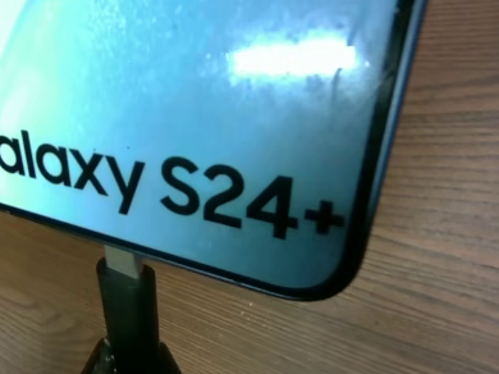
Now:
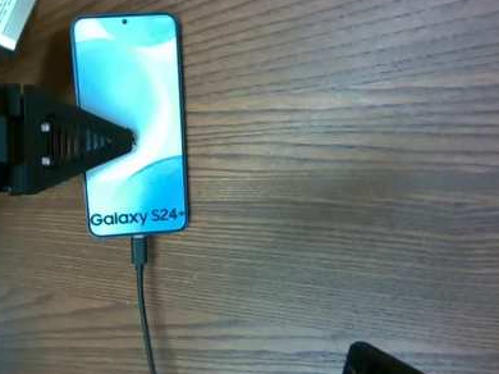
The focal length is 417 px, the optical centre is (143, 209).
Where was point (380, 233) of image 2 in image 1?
out of view
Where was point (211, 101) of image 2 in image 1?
[416, 238]
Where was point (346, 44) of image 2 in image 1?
out of view
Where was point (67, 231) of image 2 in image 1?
[207, 310]
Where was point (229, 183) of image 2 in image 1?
[414, 325]
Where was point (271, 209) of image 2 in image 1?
[460, 368]
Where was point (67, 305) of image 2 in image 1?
out of view
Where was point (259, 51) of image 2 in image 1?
[487, 207]
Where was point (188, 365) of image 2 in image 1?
out of view
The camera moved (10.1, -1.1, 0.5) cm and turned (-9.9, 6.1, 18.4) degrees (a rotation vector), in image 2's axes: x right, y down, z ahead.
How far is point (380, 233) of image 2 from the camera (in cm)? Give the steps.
In image 1: out of view, so can't triangulate
Depth by eye ≈ 26.3 cm
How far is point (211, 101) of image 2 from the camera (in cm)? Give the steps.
In image 1: (416, 238)
Lens distortion: small
Corrected for the turn = (416, 238) rotated by (9.9, -6.1, -18.4) degrees = (346, 90)
Disparity in x = 346 − 211 = 135 px
Pixels from centre = 346 − 143 = 203 px
Depth = (focal length × move right − pixels from centre × move ahead) ÷ disparity = (417 × 10.1 − 203 × 0.5) ÷ 135 = (4211.7 − 101.5) ÷ 135 = 4110.2 ÷ 135 = 30.4 cm
